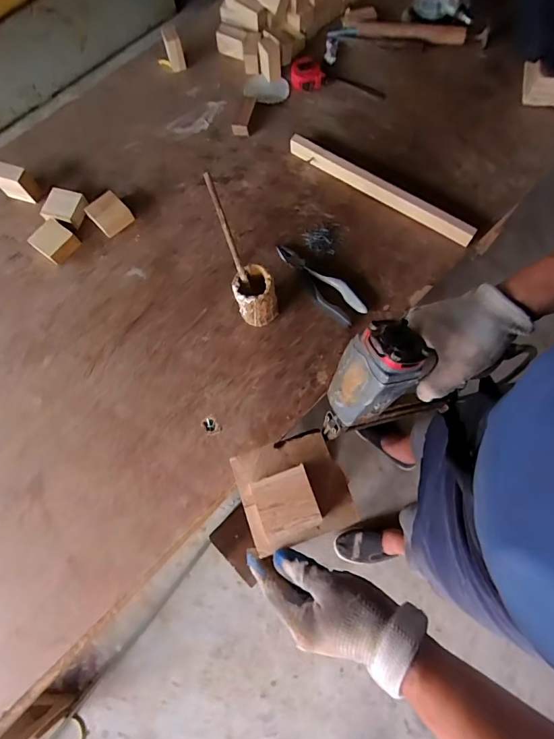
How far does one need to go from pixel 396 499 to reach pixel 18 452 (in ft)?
3.363

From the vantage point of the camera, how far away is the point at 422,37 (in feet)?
2.386

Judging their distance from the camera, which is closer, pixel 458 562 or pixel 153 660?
pixel 458 562

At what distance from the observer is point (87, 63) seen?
1548mm

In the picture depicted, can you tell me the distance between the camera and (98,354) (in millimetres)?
669

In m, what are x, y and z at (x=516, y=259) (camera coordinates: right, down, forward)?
(0.833, -0.383, 1.344)

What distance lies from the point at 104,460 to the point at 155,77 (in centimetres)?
72.3

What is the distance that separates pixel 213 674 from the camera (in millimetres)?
1134

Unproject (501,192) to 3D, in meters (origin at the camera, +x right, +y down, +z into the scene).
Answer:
(0.411, -0.324, 0.707)

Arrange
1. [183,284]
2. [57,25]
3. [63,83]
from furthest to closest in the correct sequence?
[63,83]
[57,25]
[183,284]

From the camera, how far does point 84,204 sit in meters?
0.717

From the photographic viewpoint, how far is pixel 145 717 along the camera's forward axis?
1110mm

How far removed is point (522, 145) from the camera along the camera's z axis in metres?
0.702

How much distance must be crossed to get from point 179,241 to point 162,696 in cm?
124.1

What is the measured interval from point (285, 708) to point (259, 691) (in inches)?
3.16

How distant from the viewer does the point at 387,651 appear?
1.082 feet

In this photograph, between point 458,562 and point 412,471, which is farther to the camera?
point 412,471

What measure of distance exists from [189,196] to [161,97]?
0.234m

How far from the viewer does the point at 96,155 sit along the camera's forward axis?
78.7 cm

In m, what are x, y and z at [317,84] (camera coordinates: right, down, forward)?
(0.079, -0.560, 0.765)

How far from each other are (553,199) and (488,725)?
56.46 inches

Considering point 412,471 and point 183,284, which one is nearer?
point 183,284

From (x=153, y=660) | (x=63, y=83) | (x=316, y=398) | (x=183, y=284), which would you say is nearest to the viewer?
(x=316, y=398)
